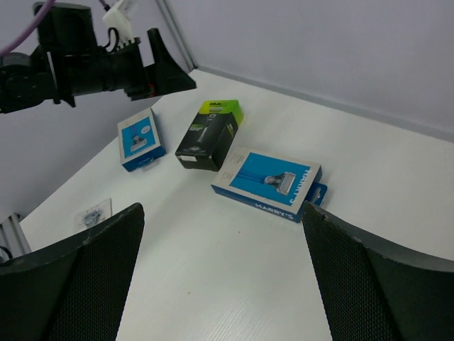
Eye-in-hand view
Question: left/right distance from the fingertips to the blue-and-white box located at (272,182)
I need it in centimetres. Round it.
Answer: right 9 centimetres

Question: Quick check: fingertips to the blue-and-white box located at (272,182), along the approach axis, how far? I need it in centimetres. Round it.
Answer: ~24 centimetres

